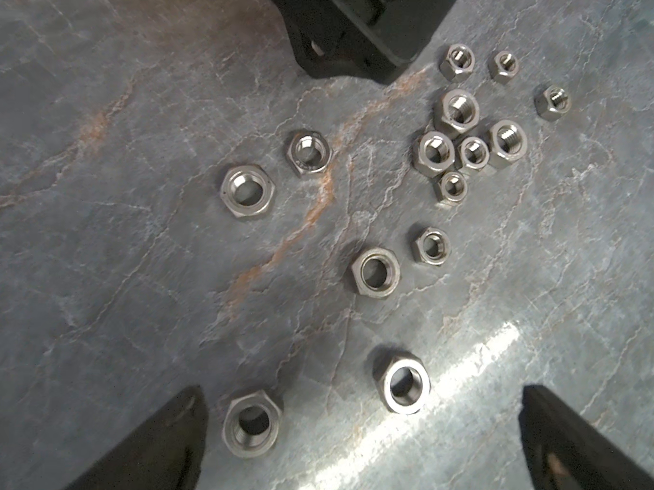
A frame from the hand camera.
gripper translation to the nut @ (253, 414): 49 millimeters left, 56 millimeters down and 34 millimeters forward.
